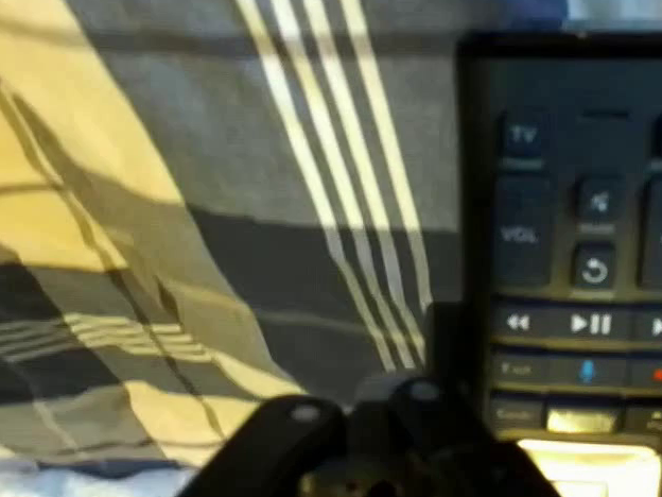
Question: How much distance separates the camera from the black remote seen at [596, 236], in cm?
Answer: About 13.2 cm.

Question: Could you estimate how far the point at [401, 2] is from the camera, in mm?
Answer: About 224 mm.

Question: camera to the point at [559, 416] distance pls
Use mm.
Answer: About 146 mm.

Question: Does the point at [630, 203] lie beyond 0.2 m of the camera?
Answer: No.

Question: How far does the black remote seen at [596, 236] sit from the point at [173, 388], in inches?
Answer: About 14.6 in.

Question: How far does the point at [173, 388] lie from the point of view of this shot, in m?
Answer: About 0.467 m.

